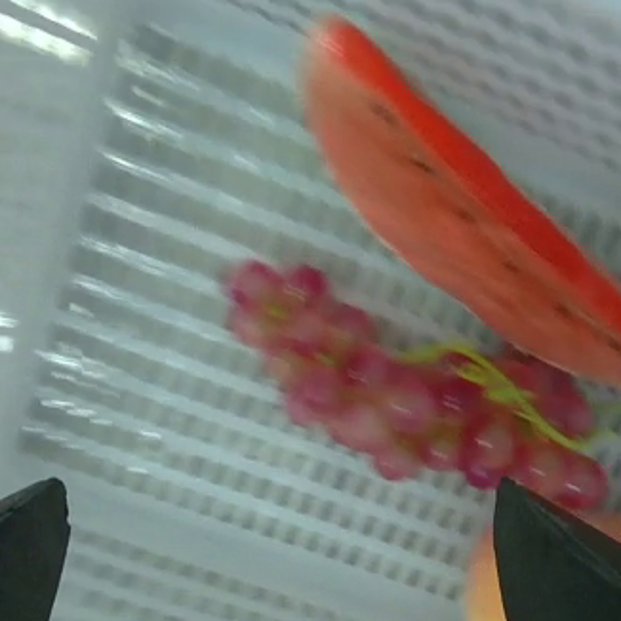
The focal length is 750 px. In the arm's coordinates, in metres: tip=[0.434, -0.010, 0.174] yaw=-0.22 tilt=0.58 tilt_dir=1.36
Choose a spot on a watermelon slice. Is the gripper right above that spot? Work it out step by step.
Watermelon slice: at (479, 221)
Spot straight below the gripper: (291, 361)
Gap right in the image ≈ 0.056 m
Gap up in the image ≈ 0.049 m
Image right, in the arm's axes = (cos(yaw), sin(yaw)) = (cos(-0.22), sin(-0.22)) = (0.976, -0.218)
Image up, in the arm's axes = (-sin(yaw), cos(yaw)) = (0.218, 0.976)
Move = gap right * image right + gap up * image up = 0.056 * (0.976, -0.218) + 0.049 * (0.218, 0.976) = (0.065, 0.036) m
Target = tip + move = (0.434, -0.010) + (0.065, 0.036) = (0.499, 0.026) m
Distance to move = sqrt(0.065^2 + 0.036^2) = 0.074 m
Lined up (within 0.02 m)? 0.074 >= 0.02, so no
